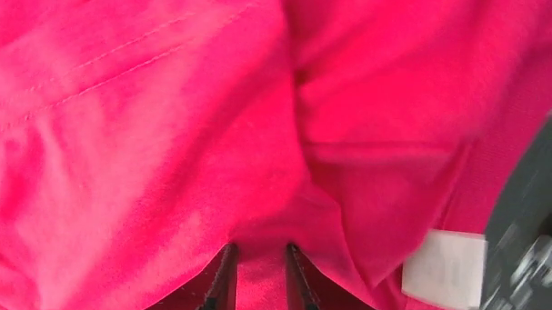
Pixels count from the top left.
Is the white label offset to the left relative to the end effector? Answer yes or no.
No.
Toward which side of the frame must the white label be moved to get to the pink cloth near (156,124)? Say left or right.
left
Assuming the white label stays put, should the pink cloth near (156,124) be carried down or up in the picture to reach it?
down
